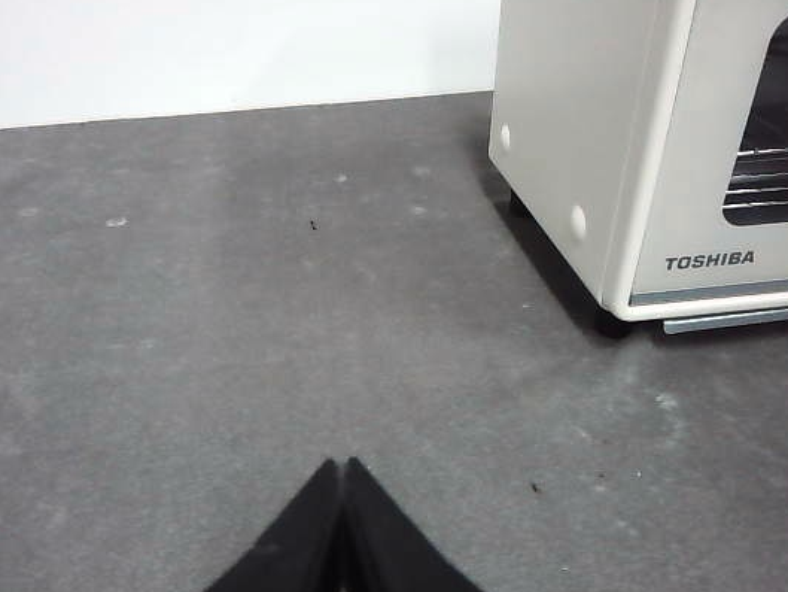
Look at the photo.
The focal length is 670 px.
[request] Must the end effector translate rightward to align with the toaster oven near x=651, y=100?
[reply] yep
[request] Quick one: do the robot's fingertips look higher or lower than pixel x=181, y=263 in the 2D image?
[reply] In the 2D image, the robot's fingertips appear lower than pixel x=181, y=263.
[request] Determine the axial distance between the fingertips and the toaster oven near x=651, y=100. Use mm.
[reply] Close to 170 mm.
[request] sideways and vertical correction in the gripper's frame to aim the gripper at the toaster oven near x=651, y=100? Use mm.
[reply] Go 118 mm to the right and 56 mm up.
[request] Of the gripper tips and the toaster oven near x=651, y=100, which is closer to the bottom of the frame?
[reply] The gripper tips are closer to the bottom edge than the toaster oven near x=651, y=100.
